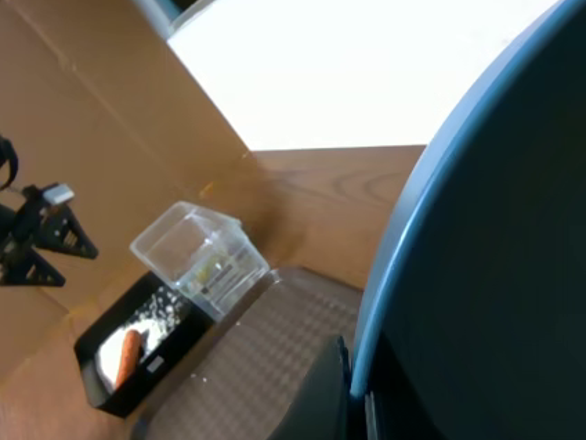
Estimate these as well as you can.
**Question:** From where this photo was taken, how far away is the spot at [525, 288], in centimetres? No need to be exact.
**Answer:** 11 centimetres

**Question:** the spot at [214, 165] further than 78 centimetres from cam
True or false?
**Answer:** true

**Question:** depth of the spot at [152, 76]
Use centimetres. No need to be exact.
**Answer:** 109 centimetres

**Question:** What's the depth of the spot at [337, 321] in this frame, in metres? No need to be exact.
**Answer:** 0.52 metres

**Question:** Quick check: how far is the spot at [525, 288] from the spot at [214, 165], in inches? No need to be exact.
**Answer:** 45 inches

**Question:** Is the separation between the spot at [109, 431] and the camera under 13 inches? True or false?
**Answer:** false

